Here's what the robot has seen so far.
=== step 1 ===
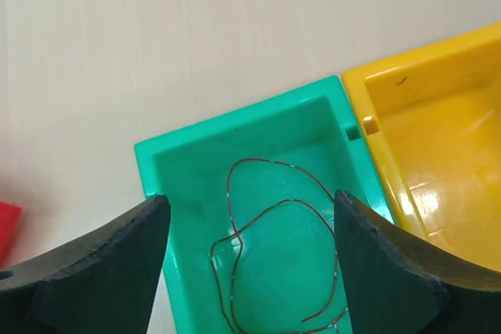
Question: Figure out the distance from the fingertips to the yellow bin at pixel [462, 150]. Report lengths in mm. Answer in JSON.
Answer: {"estimate_mm": 186}

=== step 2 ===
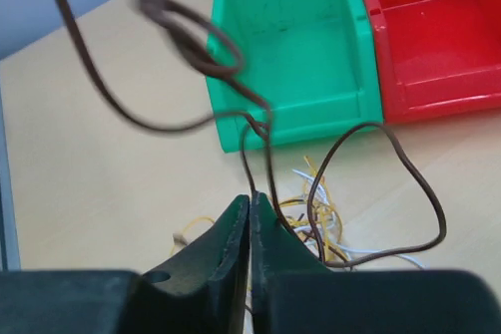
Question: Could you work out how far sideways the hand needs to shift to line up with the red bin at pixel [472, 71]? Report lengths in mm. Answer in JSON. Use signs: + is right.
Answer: {"right_mm": 145}

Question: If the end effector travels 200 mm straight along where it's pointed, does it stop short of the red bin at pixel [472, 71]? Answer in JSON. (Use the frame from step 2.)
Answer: {"estimate": false}

